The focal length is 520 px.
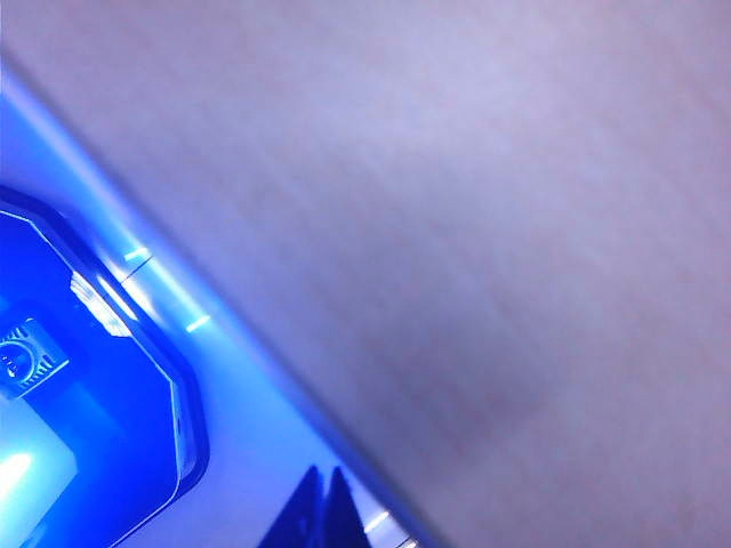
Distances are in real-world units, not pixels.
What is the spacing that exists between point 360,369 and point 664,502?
32 mm

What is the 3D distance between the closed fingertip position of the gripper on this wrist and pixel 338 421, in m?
0.055

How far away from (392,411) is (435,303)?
11mm

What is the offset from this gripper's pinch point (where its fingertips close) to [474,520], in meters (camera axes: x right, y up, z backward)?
(0.018, 0.014, 0.047)

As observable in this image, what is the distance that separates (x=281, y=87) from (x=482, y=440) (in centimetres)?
3.5

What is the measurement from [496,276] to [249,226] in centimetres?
2.2

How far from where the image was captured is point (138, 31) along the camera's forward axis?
0.041 metres

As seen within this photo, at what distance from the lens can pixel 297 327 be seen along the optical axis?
0.045 metres

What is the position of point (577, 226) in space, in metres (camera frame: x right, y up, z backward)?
(0.019, 0.004, -0.047)

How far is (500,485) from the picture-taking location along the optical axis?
0.048 metres

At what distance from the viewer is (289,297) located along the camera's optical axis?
44 mm

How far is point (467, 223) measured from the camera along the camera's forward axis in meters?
0.046

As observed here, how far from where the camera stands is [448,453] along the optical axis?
4.7 centimetres

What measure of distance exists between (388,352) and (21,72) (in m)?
0.037

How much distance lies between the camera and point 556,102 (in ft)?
0.148

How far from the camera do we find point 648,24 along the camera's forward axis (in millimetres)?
45

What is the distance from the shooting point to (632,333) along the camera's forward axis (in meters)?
0.049

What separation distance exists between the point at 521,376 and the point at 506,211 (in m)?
0.015

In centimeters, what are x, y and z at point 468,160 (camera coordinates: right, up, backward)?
(0.8, 1.0, -4.6)

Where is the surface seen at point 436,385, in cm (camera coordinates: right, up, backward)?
(0.6, -1.0, -4.7)
